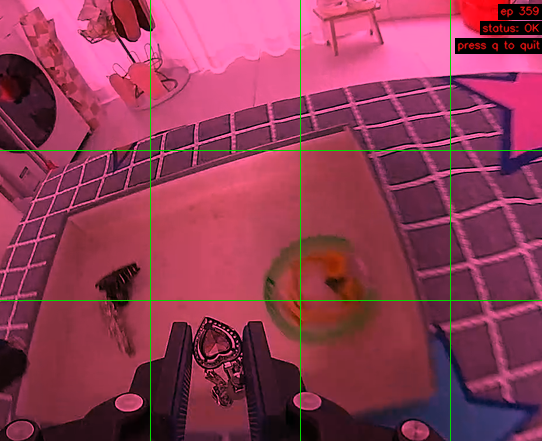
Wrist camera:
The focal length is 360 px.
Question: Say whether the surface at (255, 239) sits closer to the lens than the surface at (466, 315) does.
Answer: no

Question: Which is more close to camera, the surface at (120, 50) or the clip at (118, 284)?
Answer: clip at (118, 284)

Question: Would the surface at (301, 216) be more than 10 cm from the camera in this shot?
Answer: yes

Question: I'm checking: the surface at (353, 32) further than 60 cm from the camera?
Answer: yes

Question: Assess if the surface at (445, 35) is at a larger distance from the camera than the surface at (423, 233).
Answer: yes

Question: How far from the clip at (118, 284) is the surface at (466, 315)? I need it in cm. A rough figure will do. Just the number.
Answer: 26

